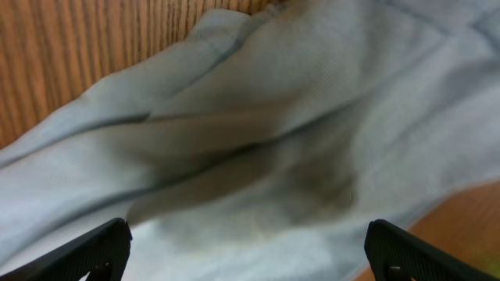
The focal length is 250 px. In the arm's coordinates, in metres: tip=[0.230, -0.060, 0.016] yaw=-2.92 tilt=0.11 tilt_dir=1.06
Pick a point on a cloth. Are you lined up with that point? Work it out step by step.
Cloth: at (305, 124)
Where the gripper would land: (252, 184)
Error right in the image: about 0.021 m
Error up in the image: about 0.032 m
Image right, in the arm's axes = (cos(yaw), sin(yaw)) = (cos(-2.92), sin(-2.92)) = (-0.976, -0.220)
Image up, in the arm's axes = (-sin(yaw), cos(yaw)) = (0.220, -0.976)
Move = error right * image right + error up * image up = 0.021 * (-0.976, -0.220) + 0.032 * (0.220, -0.976) = (-0.013, -0.036) m
Target = tip + move = (0.230, -0.060) + (-0.013, -0.036) = (0.217, -0.096) m
Length of the move = sqrt((-0.013)^2 + (-0.036)^2) = 0.038 m
Lined up (within 0.02 m)? 0.038 >= 0.02, so no
